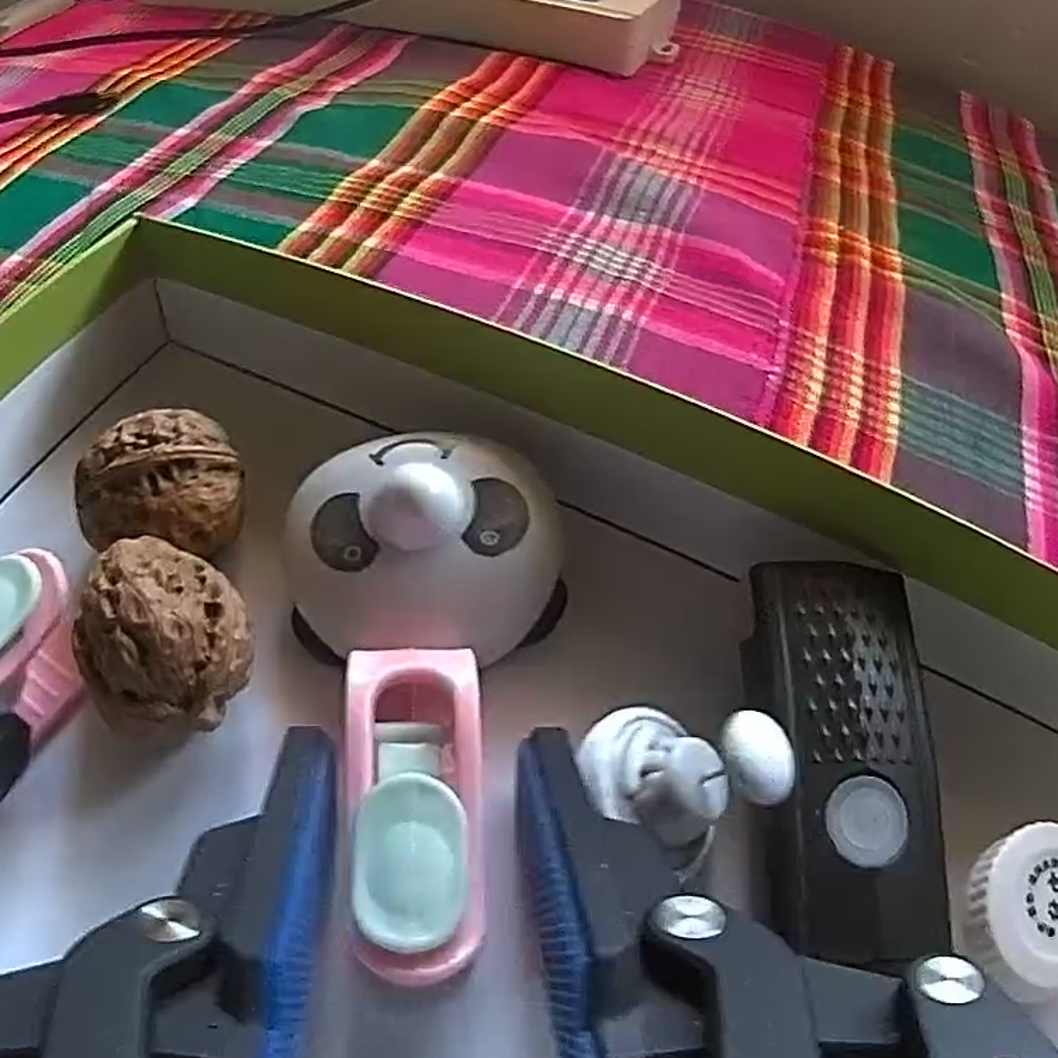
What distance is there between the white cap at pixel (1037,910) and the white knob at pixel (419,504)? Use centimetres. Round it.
About 11 cm.
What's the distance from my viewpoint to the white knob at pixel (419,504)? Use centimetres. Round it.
About 13 cm.
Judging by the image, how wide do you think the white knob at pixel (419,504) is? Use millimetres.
About 14 mm.
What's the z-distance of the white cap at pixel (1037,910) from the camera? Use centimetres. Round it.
About 9 cm.
